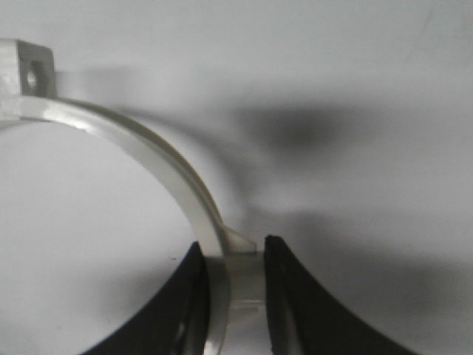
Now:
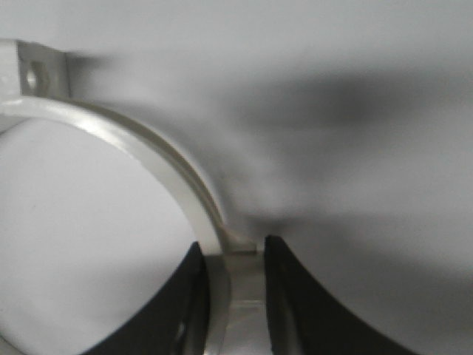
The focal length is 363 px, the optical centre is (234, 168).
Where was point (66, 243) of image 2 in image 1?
[24, 242]
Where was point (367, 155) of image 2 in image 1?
[296, 179]
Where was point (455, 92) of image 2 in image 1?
[367, 132]
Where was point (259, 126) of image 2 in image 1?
[207, 148]
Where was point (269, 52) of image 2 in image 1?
[219, 86]
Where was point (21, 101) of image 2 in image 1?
moved
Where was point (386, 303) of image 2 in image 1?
hidden
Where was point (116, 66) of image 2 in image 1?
[84, 86]
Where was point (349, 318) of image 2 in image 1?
on the gripper
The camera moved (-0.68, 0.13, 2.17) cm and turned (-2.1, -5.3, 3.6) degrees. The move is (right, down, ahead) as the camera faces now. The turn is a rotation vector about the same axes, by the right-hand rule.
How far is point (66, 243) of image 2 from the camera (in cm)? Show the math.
In image 1: (24, 242)
Lens distortion: small
Without the rotation = (24, 242) rotated by (2.1, 5.3, -3.6) degrees = (72, 236)
Shift in y = 236 - 243 = -7 px, too small to triangulate
Estimated depth: about 14.4 cm
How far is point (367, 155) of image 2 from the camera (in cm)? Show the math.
In image 1: (296, 179)
Lens distortion: small
Without the rotation = (296, 179) rotated by (2.1, 5.3, -3.6) degrees = (331, 161)
Shift in x = 331 - 367 = -36 px
Pixels from centre = 331 - 234 = 97 px
Depth = (focal length * move right - pixels from centre * move ahead) / shift = (363 * (-0.68) - 97 * 2.17) / (-36) = (-246.84 - 210.49) / (-36) = -457.33 / (-36) = 12.7 cm
